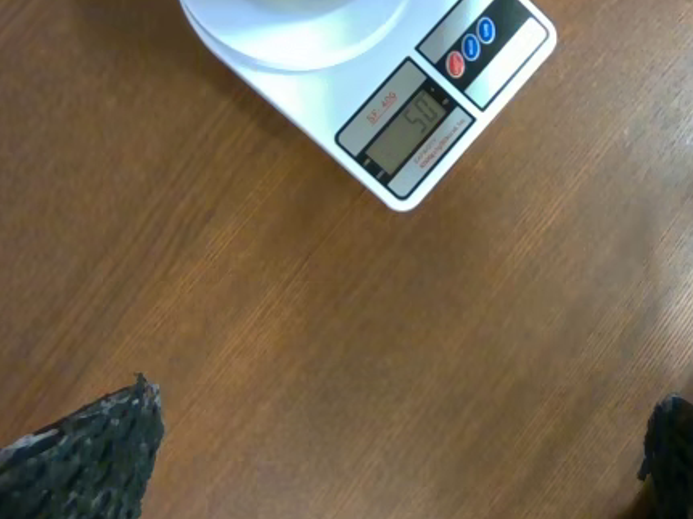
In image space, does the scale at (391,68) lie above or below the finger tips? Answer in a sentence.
The scale at (391,68) appears above the finger tips in the picture.
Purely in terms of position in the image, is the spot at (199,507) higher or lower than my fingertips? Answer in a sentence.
In the image, the spot at (199,507) appears lower than the fingertips.
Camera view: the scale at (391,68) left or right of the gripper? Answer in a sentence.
For the scale at (391,68), it's left.
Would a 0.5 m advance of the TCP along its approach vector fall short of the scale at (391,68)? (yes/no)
no
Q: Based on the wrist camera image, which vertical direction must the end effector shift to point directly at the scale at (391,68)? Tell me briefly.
Up, toward the scale at (391,68).
